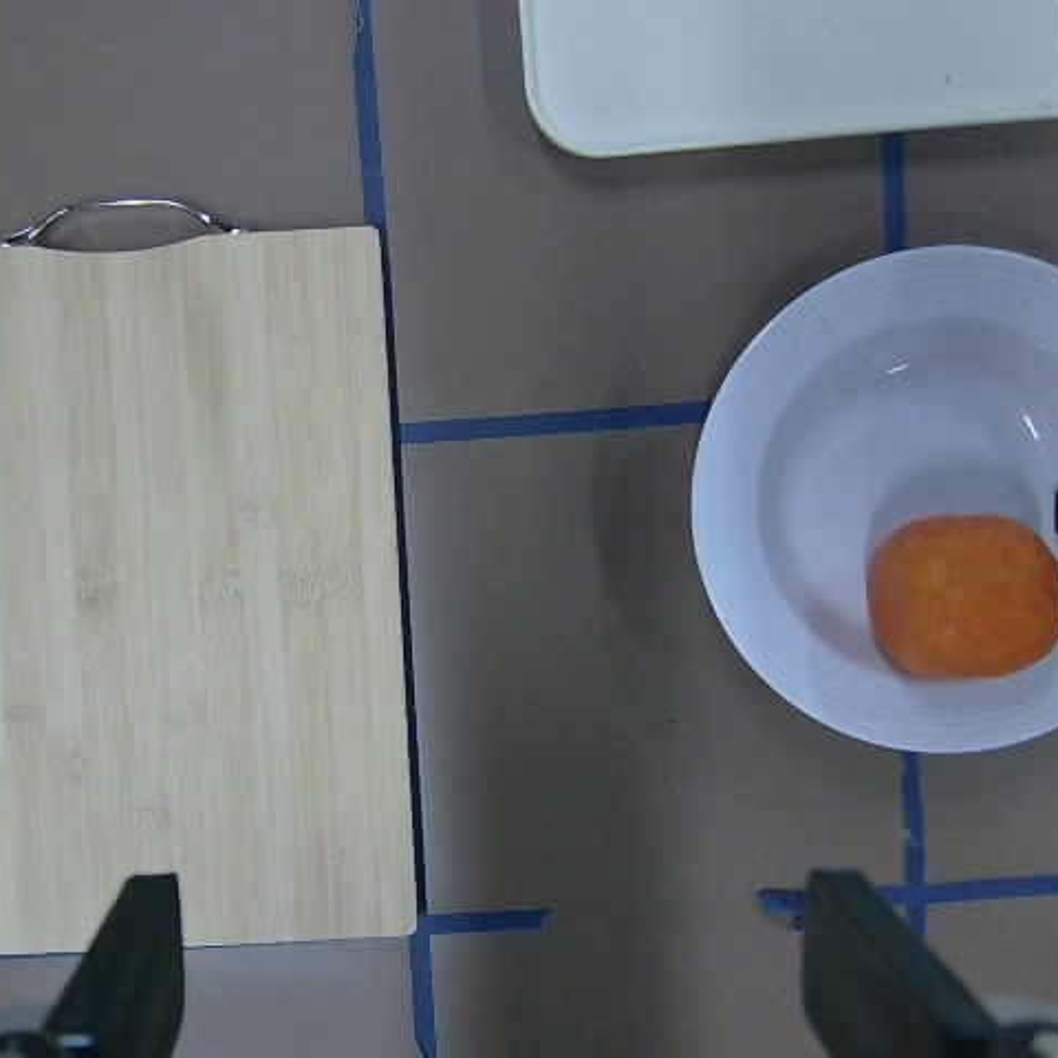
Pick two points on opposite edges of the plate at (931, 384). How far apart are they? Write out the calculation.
Real size ≈ 21.8 cm
Edge pixels: (898, 254), (898, 748)
Size in the image = 748 − 254 = 494 px
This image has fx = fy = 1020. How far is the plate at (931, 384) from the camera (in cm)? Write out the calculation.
Depth = focal length × real size / size in the image = 1020 × 21.8 / 494 = 45.0 cm
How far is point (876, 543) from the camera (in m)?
0.479
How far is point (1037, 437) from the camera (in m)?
0.469
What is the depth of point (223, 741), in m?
0.482
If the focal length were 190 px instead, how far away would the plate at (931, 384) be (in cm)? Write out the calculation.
Depth = focal length × real size / size in the image = 190 × 21.8 / 494 = 8.4 cm
